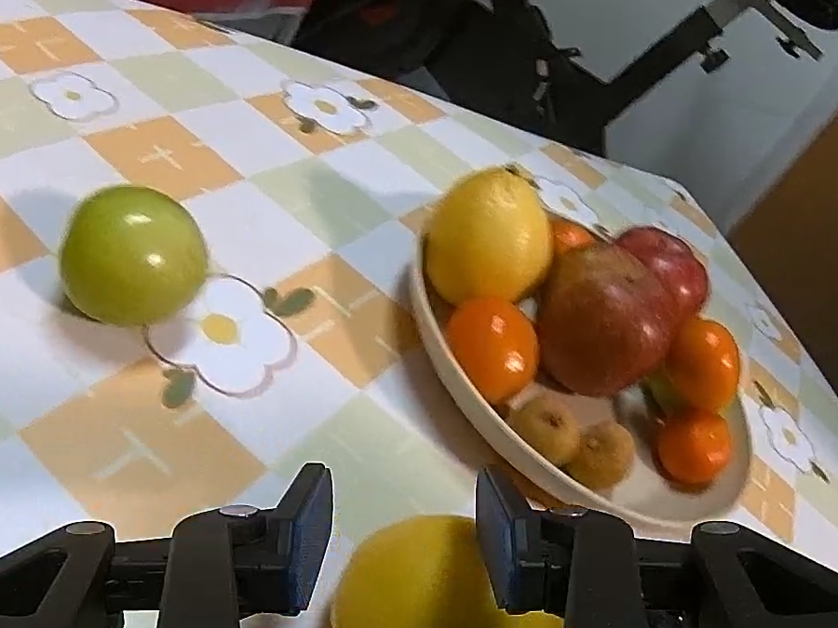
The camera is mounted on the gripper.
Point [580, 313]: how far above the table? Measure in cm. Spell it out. Five centimetres.
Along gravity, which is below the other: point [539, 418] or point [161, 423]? Point [161, 423].
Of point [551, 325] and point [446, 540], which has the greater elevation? Point [446, 540].
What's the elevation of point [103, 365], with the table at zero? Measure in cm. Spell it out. Zero centimetres.
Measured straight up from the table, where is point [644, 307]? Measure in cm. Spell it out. Six centimetres.
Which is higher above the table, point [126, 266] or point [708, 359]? Point [708, 359].
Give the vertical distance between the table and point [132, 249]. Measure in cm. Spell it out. Four centimetres.
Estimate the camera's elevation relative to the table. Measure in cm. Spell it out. Seventeen centimetres.
